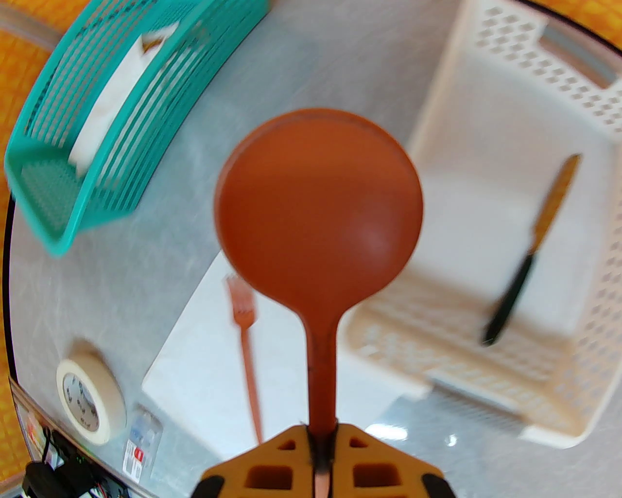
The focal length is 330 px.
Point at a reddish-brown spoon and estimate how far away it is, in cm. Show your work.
Position in the image: (318, 206)
Opposite edges: (269, 297), (421, 224)
Size in pixels = √((421 - 269)² + (297 - 224)²) = 169 px
Physical size ≈ 3.6 cm
Distance = focal length × physical size / size in pixels = 330 × 3.6 / 169 = 7.0 cm
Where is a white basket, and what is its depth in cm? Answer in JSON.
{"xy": [508, 109], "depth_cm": 22.0}
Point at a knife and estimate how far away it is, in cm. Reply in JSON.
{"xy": [562, 182], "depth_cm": 21.1}
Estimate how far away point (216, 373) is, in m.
0.28
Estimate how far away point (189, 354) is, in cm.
29.1
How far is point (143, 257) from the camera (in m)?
0.30
